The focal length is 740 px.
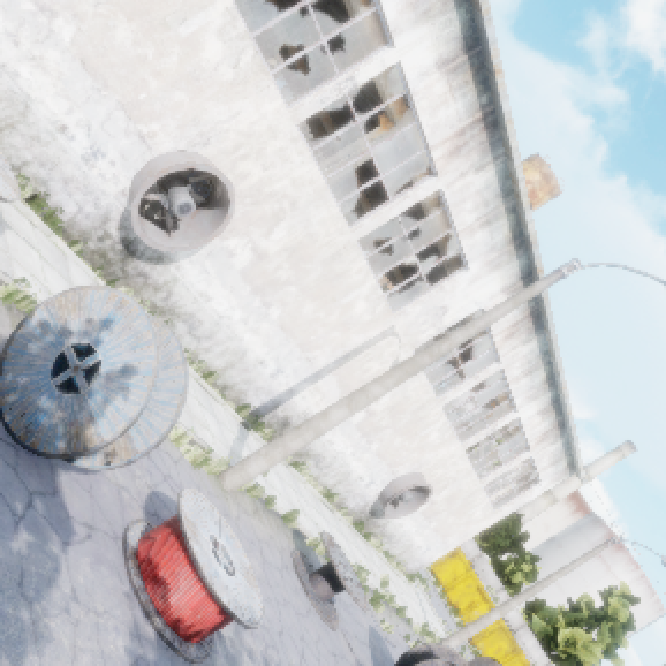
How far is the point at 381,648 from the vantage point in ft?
70.1

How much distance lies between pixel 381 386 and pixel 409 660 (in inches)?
306

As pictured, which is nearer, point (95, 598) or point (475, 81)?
point (95, 598)

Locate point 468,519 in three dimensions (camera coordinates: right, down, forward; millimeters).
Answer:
(6439, 8739, 35132)

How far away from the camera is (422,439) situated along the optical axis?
27.8 meters

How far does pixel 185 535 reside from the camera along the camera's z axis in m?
9.44

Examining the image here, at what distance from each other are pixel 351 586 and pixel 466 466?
14.4 metres

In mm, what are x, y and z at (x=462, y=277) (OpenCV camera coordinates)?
(3860, -1683, 21898)

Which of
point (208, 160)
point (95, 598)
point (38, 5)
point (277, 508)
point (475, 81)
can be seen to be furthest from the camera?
point (277, 508)

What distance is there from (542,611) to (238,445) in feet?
147

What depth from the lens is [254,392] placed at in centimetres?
2155

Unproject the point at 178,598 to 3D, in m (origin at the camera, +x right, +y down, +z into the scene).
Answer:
(-1.95, 3.34, 9.50)

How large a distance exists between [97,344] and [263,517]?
9.80m

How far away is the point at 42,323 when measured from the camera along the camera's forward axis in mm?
8975

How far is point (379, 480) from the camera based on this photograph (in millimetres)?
28587

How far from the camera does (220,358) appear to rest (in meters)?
19.9

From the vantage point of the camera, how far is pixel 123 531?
10038 mm

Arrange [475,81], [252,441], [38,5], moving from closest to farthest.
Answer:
[38,5] → [475,81] → [252,441]

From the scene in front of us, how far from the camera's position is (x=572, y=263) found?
15.8 metres

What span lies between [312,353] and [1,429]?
1326 centimetres

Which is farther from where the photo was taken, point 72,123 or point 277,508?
point 277,508

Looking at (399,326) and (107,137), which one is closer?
(107,137)

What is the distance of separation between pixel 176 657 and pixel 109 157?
9354 millimetres
